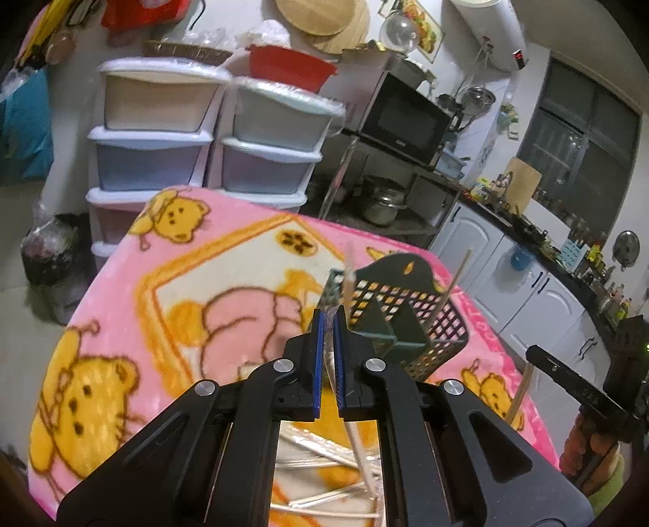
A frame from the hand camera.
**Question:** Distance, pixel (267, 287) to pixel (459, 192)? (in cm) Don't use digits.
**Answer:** one hundred sixty centimetres

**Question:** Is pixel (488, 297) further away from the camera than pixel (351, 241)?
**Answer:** yes

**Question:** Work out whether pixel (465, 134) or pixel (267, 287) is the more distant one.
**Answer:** pixel (465, 134)

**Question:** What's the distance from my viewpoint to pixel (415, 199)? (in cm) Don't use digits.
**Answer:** one hundred eighty-one centimetres

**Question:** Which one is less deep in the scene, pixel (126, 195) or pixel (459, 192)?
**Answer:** pixel (126, 195)

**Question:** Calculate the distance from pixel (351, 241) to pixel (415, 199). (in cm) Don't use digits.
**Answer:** one hundred forty-three centimetres

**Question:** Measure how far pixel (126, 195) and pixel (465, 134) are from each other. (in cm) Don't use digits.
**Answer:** two hundred nineteen centimetres

